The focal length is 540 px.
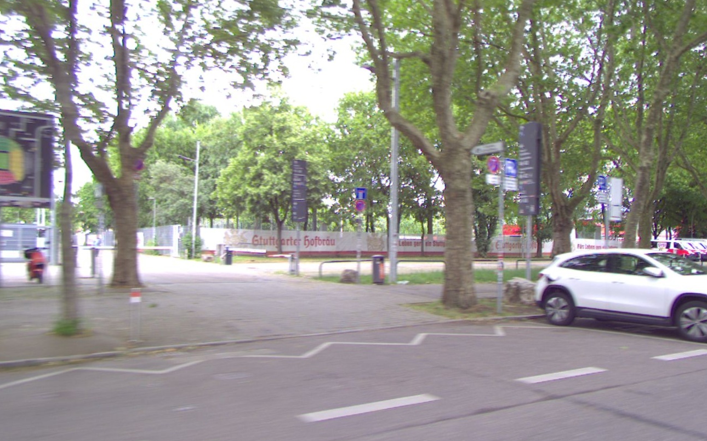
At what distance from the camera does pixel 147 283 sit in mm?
15907

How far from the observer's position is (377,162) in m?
43.6

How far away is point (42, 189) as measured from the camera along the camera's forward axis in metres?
16.0

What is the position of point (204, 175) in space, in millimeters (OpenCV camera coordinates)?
(-14329, -4105, 51458)

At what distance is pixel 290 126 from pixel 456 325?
31453 millimetres

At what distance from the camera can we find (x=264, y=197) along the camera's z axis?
3927 cm

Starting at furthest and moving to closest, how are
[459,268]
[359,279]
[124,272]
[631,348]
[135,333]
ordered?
[359,279]
[124,272]
[459,268]
[135,333]
[631,348]

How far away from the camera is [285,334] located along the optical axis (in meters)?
10.0

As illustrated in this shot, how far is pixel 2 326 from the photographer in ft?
29.9

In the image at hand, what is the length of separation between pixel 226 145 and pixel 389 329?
44.9 meters

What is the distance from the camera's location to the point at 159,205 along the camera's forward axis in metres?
47.6

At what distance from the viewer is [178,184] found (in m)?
45.4

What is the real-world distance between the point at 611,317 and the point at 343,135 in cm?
3284

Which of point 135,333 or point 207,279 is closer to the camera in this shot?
point 135,333

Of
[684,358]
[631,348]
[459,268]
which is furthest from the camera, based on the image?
[459,268]

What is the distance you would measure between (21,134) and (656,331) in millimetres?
17134

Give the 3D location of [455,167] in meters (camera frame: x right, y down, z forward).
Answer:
(2.57, -1.29, 13.87)

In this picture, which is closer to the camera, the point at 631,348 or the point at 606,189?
the point at 631,348

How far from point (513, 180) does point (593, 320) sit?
3.79 m

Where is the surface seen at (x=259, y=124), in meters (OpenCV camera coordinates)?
(-7.06, -6.91, 40.40)

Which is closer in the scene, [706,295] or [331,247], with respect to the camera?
[706,295]

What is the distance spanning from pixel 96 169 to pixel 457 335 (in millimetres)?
11740

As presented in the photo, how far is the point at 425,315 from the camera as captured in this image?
12457 mm
